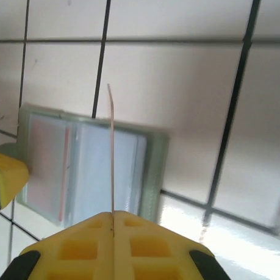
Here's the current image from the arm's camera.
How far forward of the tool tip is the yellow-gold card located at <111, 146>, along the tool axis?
3.6 in.

